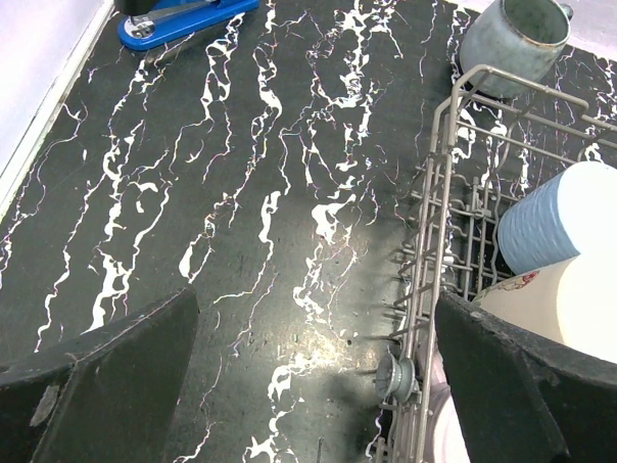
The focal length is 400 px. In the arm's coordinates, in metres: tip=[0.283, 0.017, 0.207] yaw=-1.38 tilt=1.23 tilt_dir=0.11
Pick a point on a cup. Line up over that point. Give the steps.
Cup: at (590, 210)
Going straight down, the gripper lands at: (265, 351)
Gap right in the image ~ 0.246 m
Gap up in the image ~ 0.107 m
Image right, in the arm's axes = (cos(yaw), sin(yaw)) = (cos(-1.38), sin(-1.38)) = (0.190, -0.982)
Image up, in the arm's axes = (-sin(yaw), cos(yaw)) = (0.982, 0.190)
Move = gap right * image right + gap up * image up = 0.246 * (0.190, -0.982) + 0.107 * (0.982, 0.190) = (0.152, -0.221) m
New position = tip + move = (0.283, 0.017) + (0.152, -0.221) = (0.435, -0.204) m
Distance to move = sqrt(0.152**2 + (-0.221)**2) = 0.268 m
Lined up before moving (within 0.02 m)? 0.268 >= 0.02, so no
